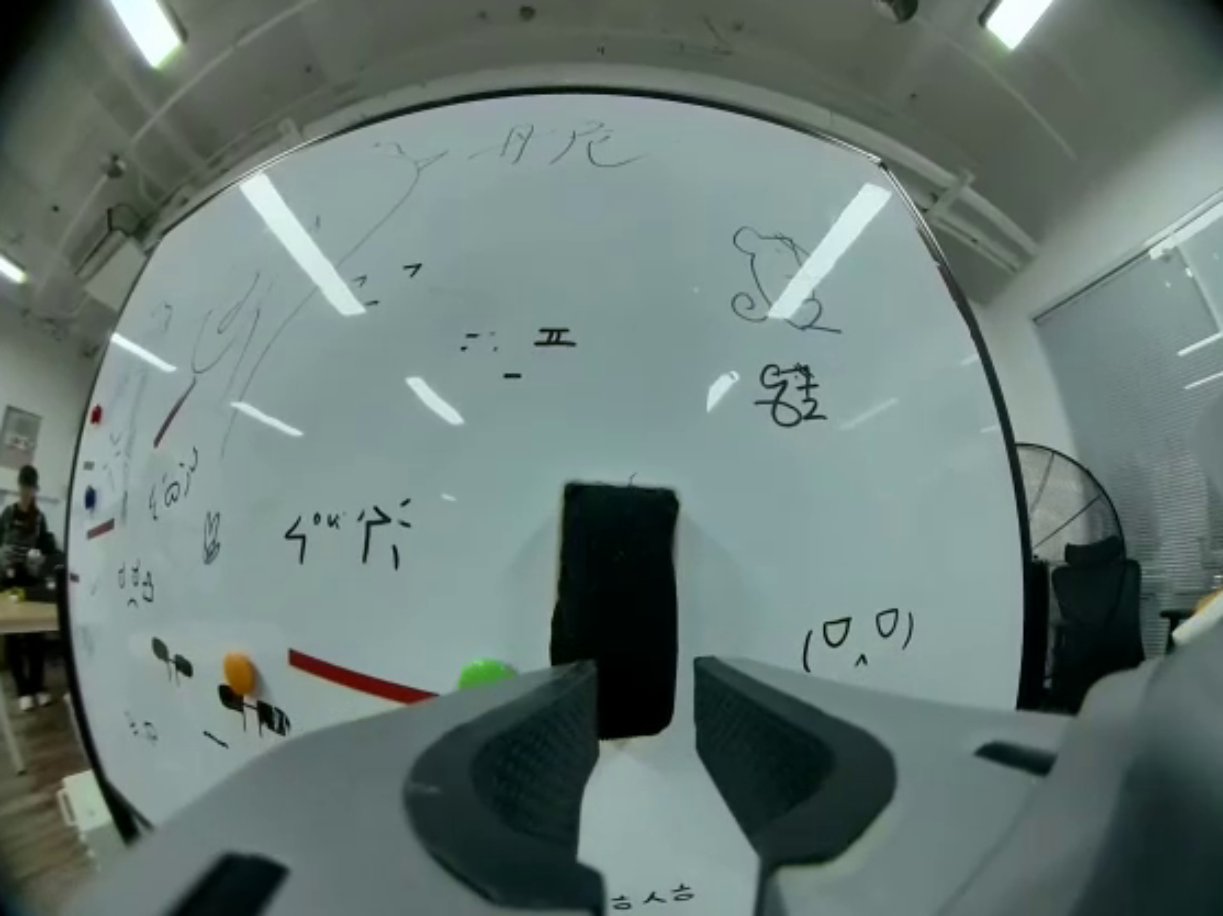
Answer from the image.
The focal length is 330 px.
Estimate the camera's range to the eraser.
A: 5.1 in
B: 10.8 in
A: 5.1 in
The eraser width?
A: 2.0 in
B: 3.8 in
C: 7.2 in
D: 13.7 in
A: 2.0 in
